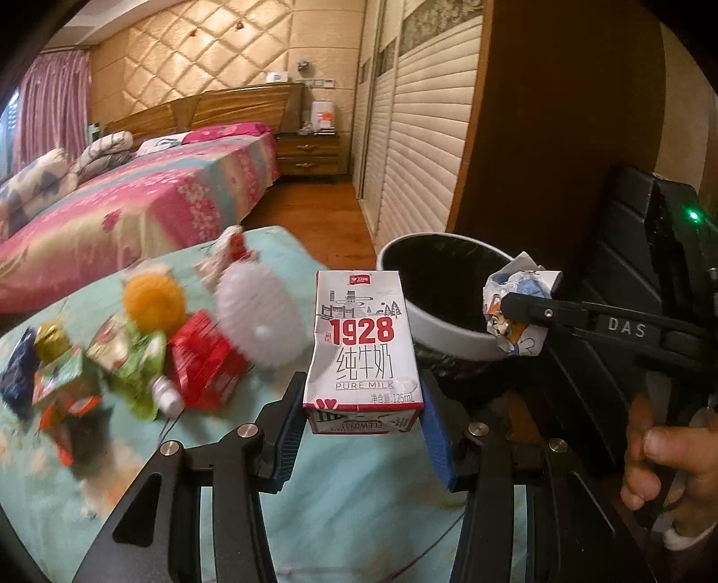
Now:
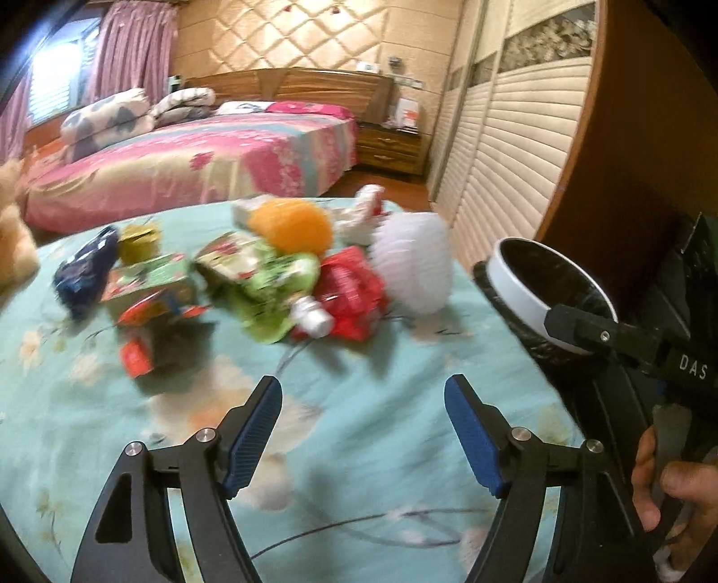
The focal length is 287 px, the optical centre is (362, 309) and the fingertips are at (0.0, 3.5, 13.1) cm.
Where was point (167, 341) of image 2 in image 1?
[77, 434]
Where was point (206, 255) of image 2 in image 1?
[92, 346]
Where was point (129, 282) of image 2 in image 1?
[47, 382]
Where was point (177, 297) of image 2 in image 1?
[80, 391]
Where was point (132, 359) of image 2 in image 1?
[62, 452]
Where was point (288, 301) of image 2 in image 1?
[150, 383]
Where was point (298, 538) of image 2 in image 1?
out of view
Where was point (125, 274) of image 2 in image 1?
[44, 374]
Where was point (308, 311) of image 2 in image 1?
[161, 393]
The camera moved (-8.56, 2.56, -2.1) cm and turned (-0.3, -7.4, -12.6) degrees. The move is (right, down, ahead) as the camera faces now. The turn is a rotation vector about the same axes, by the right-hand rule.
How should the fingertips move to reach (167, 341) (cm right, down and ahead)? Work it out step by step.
In image 1: (77, 434)
Lens distortion: too large to triangulate
Estimated depth: about 18.5 cm
Right of the camera: about -15.3 cm
Down from the camera: about 2.5 cm
Offset = (right, down, depth) - fingertips = (-15.3, 2.5, 18.5) - (0.0, 3.5, 13.1) = (-15.3, -1.0, 5.4) cm
Is that point where the fingertips would close? no
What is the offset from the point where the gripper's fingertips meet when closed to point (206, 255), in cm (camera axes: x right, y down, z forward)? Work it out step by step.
In image 1: (92, 346)
Lens distortion: too large to triangulate
Estimated depth: about 21.3 cm
Right of the camera: about -13.2 cm
Down from the camera: about -4.6 cm
Offset = (right, down, depth) - fingertips = (-13.2, -4.6, 21.3) - (0.0, 3.5, 13.1) = (-13.2, -8.1, 8.2) cm
Is that point where the fingertips would close? no
